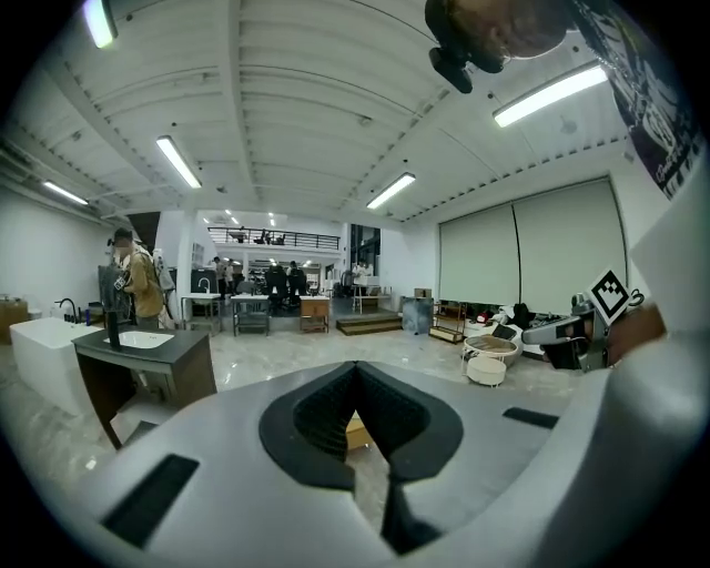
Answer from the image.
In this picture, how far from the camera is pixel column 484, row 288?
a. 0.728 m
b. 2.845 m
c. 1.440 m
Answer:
b
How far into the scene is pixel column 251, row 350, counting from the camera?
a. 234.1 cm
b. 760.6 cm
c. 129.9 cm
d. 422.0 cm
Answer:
a
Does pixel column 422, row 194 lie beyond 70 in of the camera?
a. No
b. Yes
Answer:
b
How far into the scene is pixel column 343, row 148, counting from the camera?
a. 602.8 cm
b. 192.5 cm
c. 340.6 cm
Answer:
b
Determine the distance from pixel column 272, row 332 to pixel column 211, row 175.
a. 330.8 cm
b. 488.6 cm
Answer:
a
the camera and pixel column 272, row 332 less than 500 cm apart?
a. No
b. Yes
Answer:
b
